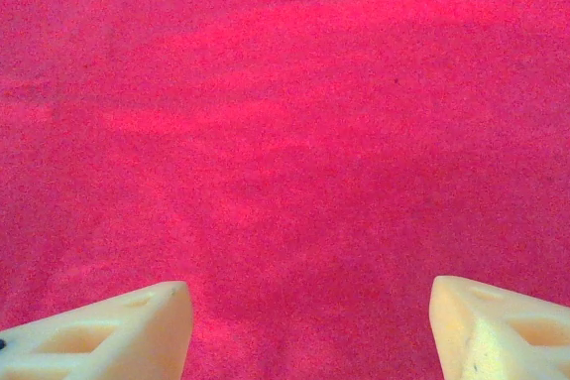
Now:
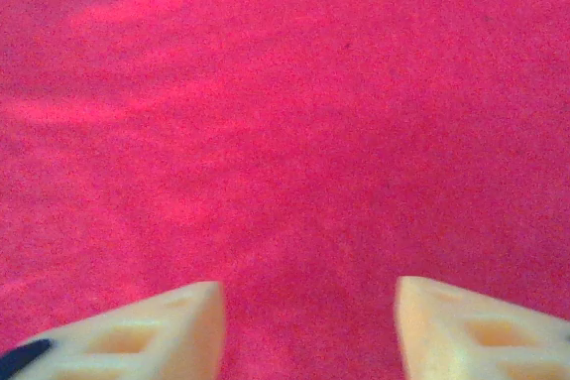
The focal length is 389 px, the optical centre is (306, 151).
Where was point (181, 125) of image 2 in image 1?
[244, 139]
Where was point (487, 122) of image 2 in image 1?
[520, 152]
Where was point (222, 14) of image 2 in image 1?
[285, 48]
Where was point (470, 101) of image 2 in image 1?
[505, 134]
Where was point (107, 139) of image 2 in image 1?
[176, 147]
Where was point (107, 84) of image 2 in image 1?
[178, 101]
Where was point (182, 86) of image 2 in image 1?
[246, 106]
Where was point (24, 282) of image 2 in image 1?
[92, 267]
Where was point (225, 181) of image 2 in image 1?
[281, 189]
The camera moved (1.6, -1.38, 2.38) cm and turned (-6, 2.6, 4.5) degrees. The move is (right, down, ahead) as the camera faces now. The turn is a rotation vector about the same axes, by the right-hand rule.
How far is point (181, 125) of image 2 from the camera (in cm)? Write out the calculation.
In image 1: (244, 139)
Lens distortion: small
With the camera's turn undone = (244, 139) rotated by (6, -2.6, -4.5) degrees = (223, 103)
Parallax in x = 223 − 181 = 42 px
Pixels from centre = 223 − 306 = -83 px
Depth = (focal length × move right − pixels from centre × move ahead) / parallax = (389 × 1.6 − (-83) × 2.38) / 42 = (622.4 − (-197.54)) / 42 = 819.94 / 42 = 19.5 cm
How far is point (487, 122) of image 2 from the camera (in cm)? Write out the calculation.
In image 1: (520, 152)
Lens distortion: small
With the camera's turn undone = (520, 152) rotated by (6, -2.6, -4.5) degrees = (497, 96)
Parallax in y = 96 − 122 = -26 px
Pixels from centre = 96 − 151 = -55 px
Depth = (focal length × move down − pixels from centre × move ahead) / parallax = (389 × (-1.38) − (-55) × 2.38) / (-26) = (-536.82 − (-130.9)) / (-26) = -405.92 / (-26) = 15.6 cm
